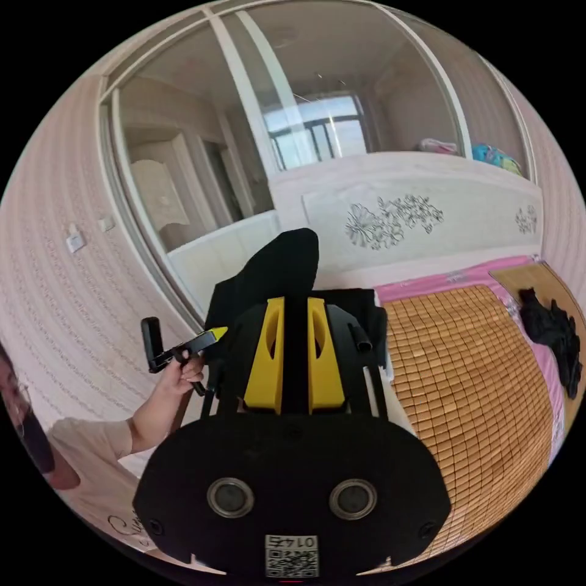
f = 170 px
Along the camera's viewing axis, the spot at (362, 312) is 35.8 centimetres out.
